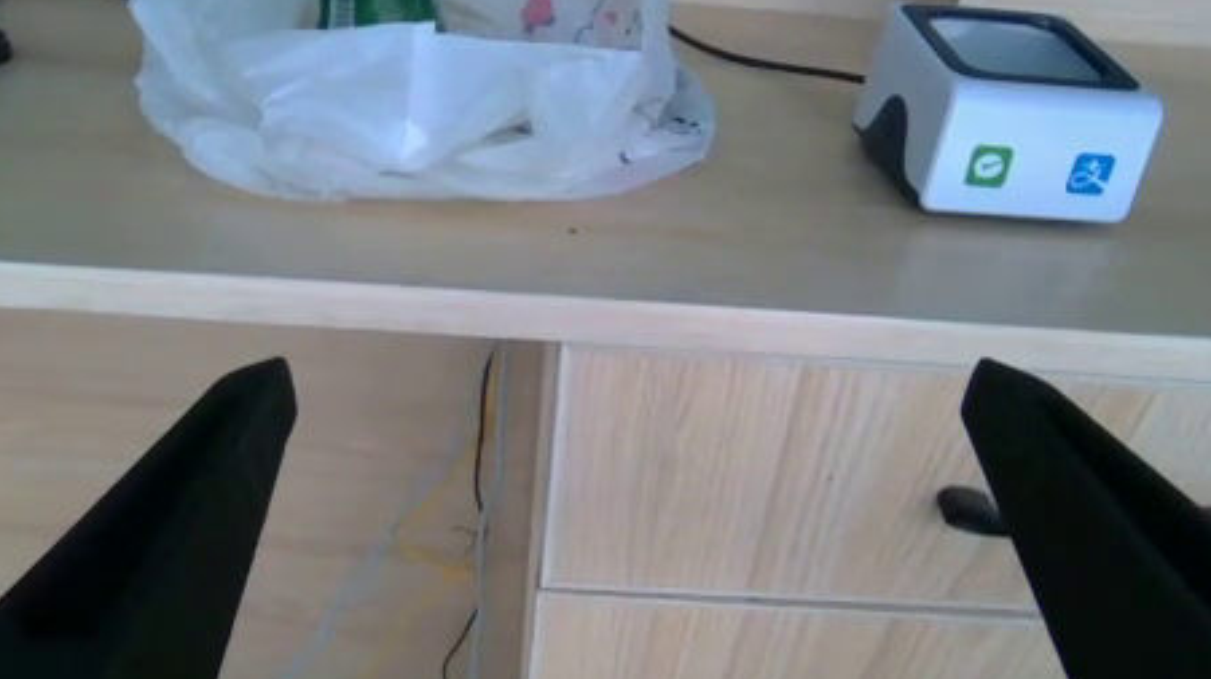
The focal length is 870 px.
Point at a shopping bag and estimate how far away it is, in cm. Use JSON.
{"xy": [425, 84], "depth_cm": 26.2}
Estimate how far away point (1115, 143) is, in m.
0.36
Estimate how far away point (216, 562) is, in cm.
9.9
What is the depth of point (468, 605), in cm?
105.3
